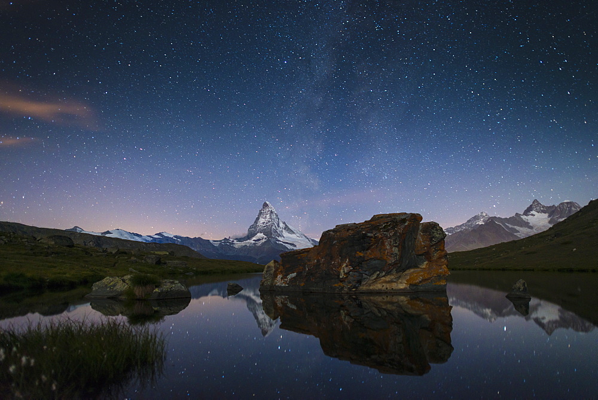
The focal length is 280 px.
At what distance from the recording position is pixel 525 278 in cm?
4931

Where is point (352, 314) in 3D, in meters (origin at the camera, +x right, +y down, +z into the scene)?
(3.41, 7.27, 18.09)

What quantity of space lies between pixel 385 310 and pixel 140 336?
591 inches

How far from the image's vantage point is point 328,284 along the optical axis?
34000 millimetres

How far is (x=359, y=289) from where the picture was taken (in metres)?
32.5

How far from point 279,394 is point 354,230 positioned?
28.7m

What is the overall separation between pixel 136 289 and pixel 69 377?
25.1 metres

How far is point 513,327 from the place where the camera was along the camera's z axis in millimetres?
14242

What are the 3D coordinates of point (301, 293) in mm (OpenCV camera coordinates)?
(249, 11148, 33750)

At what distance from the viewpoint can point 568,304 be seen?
19891mm

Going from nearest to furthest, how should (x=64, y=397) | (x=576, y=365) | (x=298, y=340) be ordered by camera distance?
(x=64, y=397) < (x=576, y=365) < (x=298, y=340)

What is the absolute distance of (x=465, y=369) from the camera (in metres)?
8.70

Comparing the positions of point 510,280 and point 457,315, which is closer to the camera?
point 457,315

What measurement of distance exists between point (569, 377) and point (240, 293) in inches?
1289

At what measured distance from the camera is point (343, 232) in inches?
1407

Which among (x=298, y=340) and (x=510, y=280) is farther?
(x=510, y=280)

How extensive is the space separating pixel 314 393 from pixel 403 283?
92.7 feet

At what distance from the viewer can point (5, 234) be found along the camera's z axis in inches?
3081

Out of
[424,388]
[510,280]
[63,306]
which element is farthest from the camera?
[510,280]

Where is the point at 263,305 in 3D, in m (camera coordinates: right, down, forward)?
(-3.09, 9.15, 24.70)

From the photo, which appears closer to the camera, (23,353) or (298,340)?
(23,353)

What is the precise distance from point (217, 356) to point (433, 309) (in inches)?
612

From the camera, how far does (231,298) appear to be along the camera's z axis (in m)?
30.5
